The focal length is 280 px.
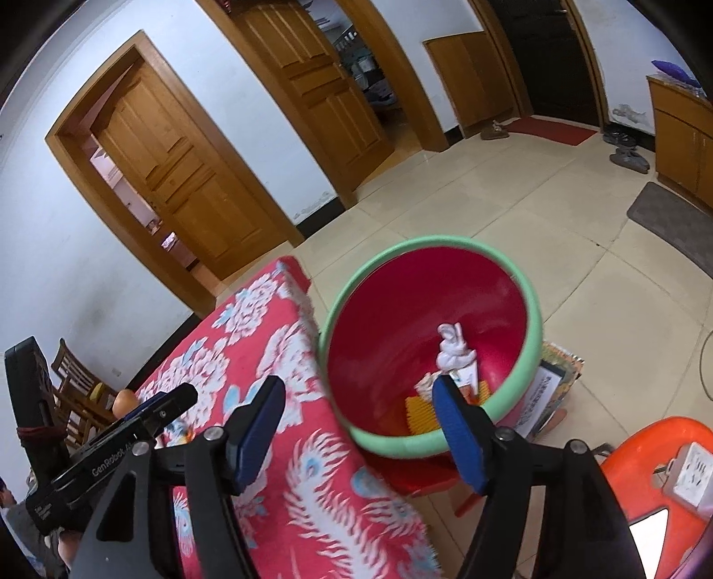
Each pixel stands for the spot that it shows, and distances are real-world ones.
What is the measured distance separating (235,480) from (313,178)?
1813 mm

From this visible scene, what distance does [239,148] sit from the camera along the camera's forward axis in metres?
1.33

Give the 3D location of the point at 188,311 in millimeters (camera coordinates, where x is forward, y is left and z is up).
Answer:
(1774, 1266, -16)

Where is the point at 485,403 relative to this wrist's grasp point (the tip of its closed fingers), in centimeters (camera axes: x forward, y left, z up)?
(4.1, -8.9, -2.9)

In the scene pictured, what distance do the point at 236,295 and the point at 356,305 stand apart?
0.24 m

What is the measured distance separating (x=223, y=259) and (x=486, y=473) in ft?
7.69

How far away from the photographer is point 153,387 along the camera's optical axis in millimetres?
435

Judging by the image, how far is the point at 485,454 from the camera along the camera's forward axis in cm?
6.6

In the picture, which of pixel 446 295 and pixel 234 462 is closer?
pixel 234 462

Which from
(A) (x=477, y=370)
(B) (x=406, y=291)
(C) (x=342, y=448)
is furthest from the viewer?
(A) (x=477, y=370)

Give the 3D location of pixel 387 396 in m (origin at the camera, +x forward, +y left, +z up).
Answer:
(0.411, -0.047, -0.135)

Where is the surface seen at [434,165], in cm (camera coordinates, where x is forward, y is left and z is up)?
(168.4, -54.1, 102.3)

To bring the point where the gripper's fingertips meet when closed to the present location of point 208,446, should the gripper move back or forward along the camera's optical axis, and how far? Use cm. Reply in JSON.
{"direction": "back", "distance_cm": 6.3}

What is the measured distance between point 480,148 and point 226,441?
2114 millimetres

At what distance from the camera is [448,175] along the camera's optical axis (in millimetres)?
1502

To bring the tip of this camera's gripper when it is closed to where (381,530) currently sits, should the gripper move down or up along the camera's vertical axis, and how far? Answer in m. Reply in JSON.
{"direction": "down", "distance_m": 0.108}

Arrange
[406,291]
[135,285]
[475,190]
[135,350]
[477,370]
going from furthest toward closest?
[135,350] > [135,285] > [475,190] > [477,370] > [406,291]

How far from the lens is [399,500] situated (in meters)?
0.17

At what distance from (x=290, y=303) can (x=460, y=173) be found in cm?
156.1

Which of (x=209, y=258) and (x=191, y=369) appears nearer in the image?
(x=191, y=369)

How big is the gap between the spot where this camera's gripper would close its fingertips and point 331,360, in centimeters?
19.6

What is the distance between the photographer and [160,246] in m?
1.58

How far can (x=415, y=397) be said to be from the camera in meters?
0.43

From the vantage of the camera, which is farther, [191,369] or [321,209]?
[321,209]

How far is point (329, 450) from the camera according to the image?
0.19m

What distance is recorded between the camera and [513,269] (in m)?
0.23

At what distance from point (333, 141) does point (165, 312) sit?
1.81 m
